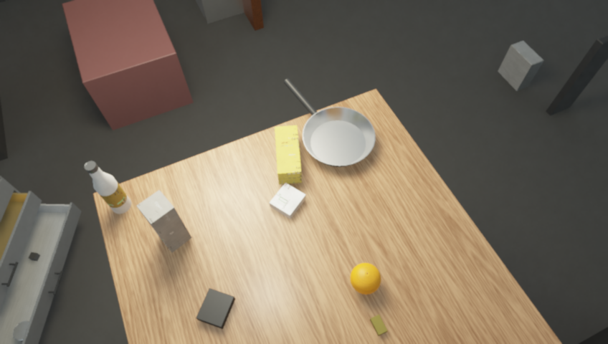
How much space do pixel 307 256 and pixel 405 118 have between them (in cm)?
166.7

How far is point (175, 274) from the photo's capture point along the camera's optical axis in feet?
4.122

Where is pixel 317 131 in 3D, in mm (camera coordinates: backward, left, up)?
(-1509, -48, 139)

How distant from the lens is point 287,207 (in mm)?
1332

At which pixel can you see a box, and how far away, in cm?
(287,201), 134.3 cm

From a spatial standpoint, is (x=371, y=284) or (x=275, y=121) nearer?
(x=371, y=284)

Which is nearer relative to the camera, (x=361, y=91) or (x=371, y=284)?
(x=371, y=284)

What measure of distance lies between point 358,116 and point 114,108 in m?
1.684

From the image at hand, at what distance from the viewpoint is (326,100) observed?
9.189 ft

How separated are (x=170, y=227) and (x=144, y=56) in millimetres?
1559

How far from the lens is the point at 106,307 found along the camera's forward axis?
7.009 ft

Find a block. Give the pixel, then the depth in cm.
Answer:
(378,325), 116.1 cm

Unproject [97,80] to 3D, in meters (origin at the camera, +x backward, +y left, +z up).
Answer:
(-2.367, 1.113, 0.492)

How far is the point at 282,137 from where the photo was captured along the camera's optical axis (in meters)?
1.419

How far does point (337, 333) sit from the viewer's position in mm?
1165

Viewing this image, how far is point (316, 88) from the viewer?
285.6 centimetres

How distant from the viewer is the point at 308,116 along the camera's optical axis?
5.081 feet

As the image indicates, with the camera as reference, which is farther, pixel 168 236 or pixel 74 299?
pixel 74 299

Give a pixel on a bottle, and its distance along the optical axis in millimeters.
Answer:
[108, 188], 1243 millimeters

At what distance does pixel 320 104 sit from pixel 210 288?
5.854 ft
